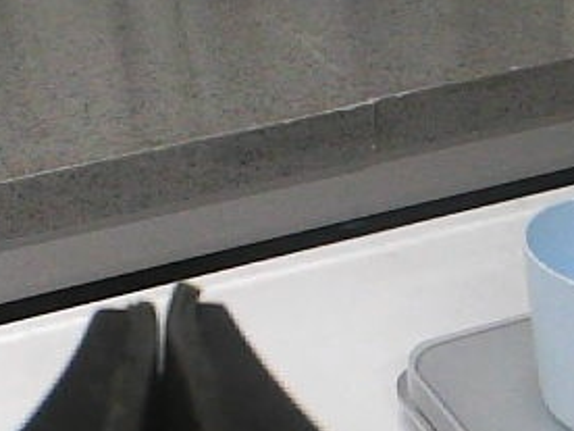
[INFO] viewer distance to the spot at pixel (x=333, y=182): 663 mm.
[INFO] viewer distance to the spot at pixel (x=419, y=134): 657 mm.
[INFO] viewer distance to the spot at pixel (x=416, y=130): 655 mm.
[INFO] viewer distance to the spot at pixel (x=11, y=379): 567 mm.
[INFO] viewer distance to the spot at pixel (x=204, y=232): 645 mm.
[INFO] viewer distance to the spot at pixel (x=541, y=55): 677 mm.
